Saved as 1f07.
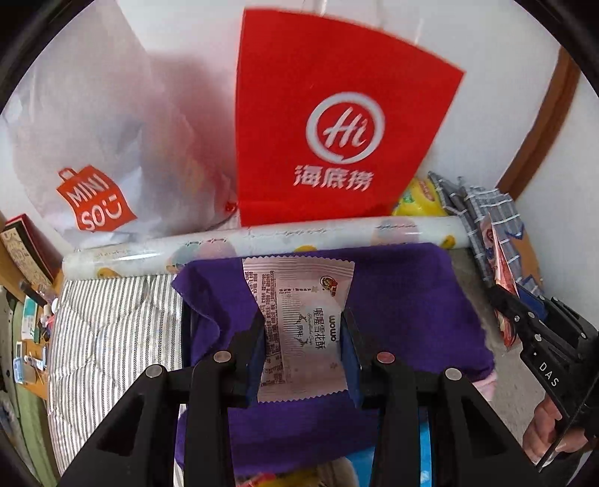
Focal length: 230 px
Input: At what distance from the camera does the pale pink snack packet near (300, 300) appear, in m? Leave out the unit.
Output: 0.116
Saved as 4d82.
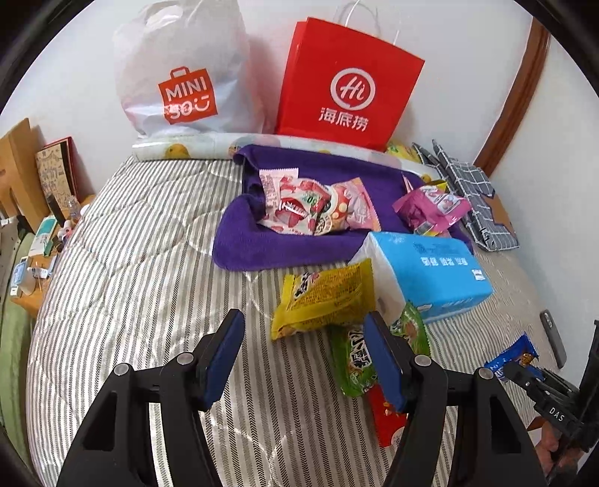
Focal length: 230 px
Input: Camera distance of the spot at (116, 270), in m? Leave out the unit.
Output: 0.177
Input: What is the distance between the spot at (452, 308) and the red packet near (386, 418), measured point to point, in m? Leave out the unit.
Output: 0.130
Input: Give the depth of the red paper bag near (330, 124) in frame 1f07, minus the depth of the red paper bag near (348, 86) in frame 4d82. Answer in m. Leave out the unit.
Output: -0.120
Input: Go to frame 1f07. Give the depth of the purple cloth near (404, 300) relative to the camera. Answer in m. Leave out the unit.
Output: 0.273
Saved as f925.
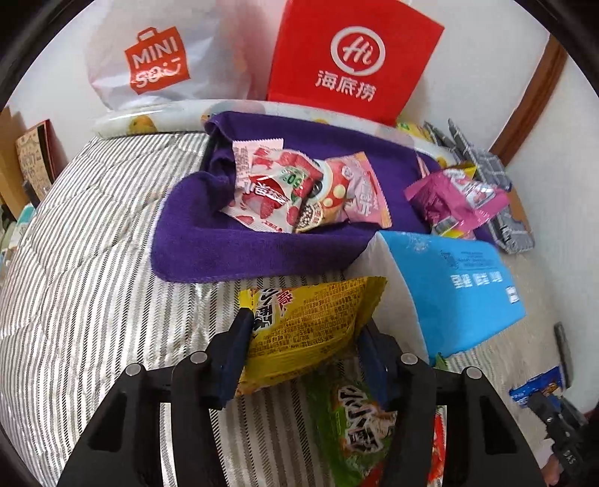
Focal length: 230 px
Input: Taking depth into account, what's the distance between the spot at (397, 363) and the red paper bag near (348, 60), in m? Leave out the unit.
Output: 0.373
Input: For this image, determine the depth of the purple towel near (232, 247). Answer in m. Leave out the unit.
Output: 0.131
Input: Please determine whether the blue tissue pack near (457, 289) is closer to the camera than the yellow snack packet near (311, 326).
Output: No
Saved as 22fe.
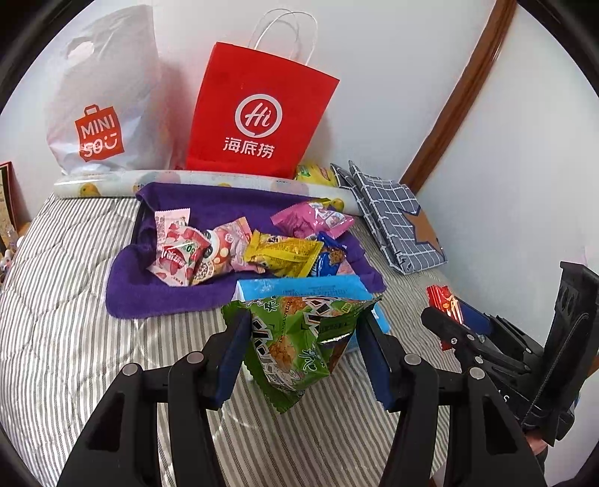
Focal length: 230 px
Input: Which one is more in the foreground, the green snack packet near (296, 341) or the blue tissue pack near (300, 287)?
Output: green snack packet
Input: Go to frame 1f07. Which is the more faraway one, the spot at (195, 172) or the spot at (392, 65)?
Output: spot at (195, 172)
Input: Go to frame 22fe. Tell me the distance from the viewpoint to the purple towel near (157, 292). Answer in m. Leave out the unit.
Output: 0.187
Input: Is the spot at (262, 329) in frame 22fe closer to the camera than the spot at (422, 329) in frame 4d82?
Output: Yes
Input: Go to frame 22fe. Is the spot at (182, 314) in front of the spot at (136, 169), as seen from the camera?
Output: Yes
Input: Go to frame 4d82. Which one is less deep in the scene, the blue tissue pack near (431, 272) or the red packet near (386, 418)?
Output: red packet
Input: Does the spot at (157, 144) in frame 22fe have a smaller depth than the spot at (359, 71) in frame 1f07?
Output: No
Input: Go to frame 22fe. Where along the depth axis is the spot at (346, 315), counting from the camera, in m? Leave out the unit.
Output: 0.109
